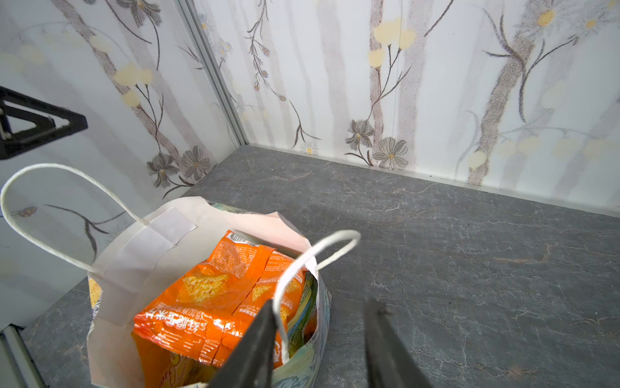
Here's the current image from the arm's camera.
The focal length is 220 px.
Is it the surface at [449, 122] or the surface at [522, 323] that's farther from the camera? the surface at [449, 122]
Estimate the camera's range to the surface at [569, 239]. approx. 16.4 inches
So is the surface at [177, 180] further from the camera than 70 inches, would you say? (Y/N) N
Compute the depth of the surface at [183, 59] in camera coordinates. approx. 26.4 inches
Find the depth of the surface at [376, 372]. approx. 2.9 inches
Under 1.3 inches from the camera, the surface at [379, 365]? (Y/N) N
